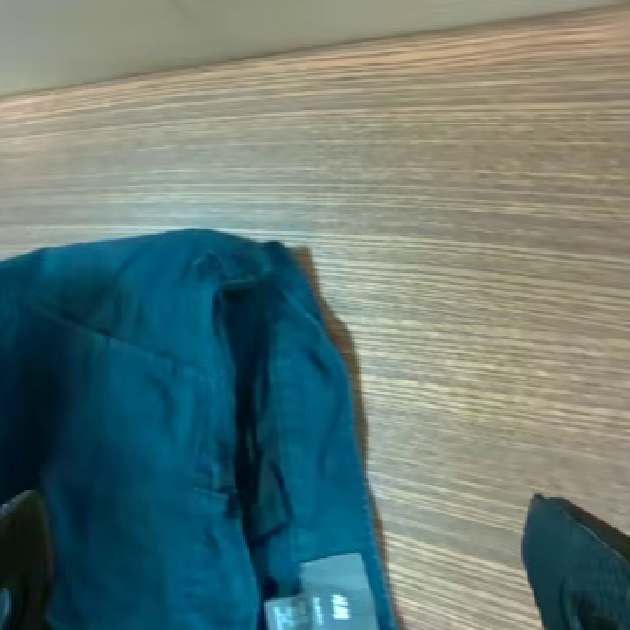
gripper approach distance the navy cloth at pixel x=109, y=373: 19.9 centimeters
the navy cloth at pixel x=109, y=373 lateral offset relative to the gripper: 10.7 centimeters left
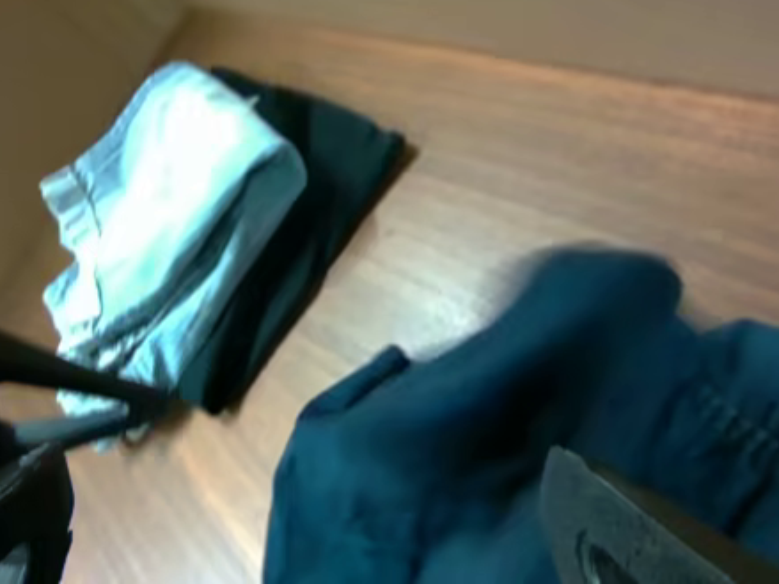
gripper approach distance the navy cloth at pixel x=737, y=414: 12.1 centimeters
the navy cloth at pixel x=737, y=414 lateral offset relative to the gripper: 17.5 centimeters right
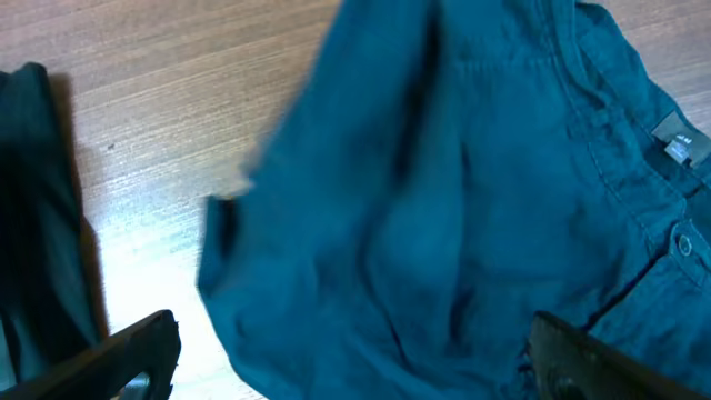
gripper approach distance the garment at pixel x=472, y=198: 17.1 centimeters
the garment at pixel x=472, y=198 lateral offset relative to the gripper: 8.7 centimeters right
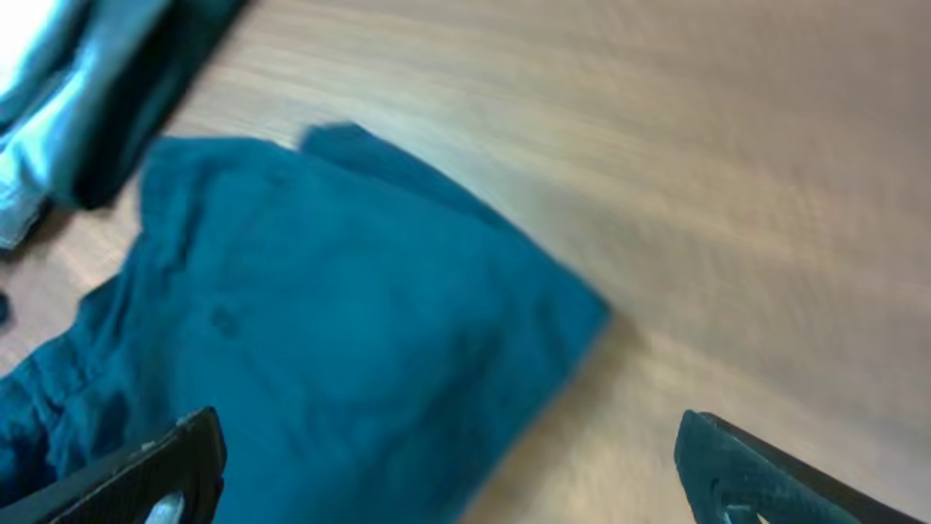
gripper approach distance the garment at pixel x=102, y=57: 31.5 centimeters
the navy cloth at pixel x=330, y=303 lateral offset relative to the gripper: 5.7 centimeters left
